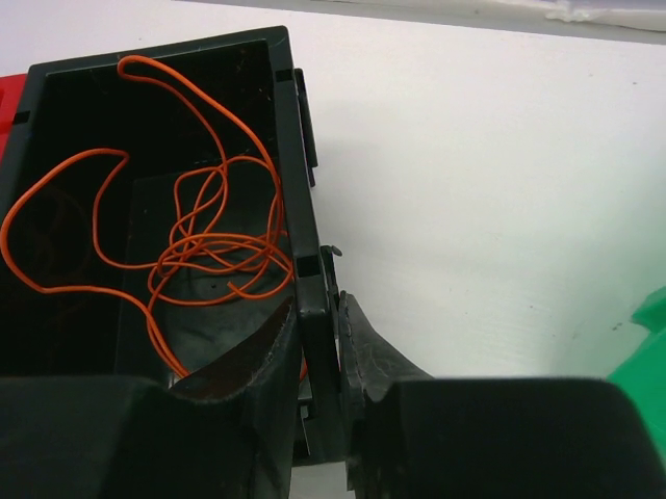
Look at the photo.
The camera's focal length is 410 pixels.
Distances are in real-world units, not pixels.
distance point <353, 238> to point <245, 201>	6 centimetres
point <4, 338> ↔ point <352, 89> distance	23 centimetres
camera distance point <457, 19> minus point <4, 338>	16 centimetres
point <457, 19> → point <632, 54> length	12 centimetres
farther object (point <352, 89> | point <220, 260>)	point <352, 89>
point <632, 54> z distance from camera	25 centimetres
